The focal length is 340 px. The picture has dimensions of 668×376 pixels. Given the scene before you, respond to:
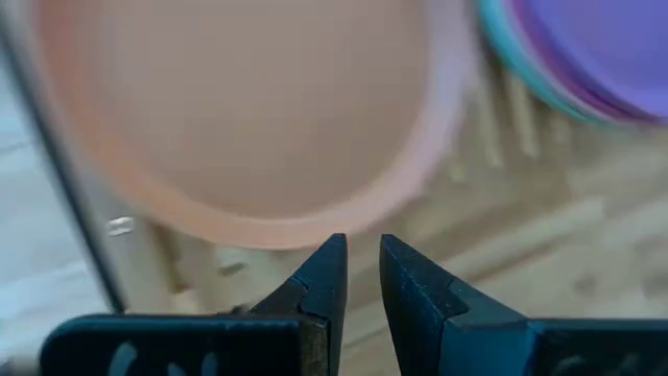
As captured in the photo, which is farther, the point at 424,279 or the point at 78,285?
the point at 78,285

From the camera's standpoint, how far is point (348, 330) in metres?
0.371

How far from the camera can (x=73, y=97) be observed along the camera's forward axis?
146mm

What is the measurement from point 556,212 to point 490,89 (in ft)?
0.606

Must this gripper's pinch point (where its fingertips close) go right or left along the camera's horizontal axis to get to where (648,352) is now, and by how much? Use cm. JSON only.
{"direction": "right", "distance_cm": 2.4}

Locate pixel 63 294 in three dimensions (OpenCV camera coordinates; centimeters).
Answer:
(-24.4, 9.2, 29.9)

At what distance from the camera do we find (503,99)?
398 mm

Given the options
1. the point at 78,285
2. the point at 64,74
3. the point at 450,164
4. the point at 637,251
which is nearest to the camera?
the point at 64,74

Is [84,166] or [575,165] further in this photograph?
[575,165]

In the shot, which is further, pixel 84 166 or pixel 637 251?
pixel 637 251

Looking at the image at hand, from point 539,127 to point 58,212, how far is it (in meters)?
0.518

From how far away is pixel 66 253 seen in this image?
0.297 meters

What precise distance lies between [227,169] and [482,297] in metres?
0.134

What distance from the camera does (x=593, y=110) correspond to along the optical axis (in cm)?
17.7

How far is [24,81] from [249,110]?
246 mm

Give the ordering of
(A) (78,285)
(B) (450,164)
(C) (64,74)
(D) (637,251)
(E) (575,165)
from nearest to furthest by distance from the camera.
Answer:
1. (C) (64,74)
2. (A) (78,285)
3. (B) (450,164)
4. (E) (575,165)
5. (D) (637,251)

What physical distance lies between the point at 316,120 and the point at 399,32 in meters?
0.064

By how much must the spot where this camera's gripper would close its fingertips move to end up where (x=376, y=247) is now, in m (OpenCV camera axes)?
(0.034, 0.042, 0.262)

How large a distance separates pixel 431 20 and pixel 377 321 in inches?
12.24

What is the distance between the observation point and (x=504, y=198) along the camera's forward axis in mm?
411

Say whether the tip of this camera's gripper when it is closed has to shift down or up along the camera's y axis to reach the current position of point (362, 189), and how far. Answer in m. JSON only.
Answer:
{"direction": "up", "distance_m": 0.020}

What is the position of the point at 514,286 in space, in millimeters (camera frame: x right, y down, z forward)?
(224, 121, 424)

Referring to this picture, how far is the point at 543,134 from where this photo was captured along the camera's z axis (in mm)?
418

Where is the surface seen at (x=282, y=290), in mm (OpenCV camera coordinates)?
(-11, 20, 66)

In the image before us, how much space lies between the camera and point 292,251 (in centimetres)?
17.7

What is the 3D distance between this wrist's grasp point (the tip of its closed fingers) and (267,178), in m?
0.081

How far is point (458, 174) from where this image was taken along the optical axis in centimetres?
39.2
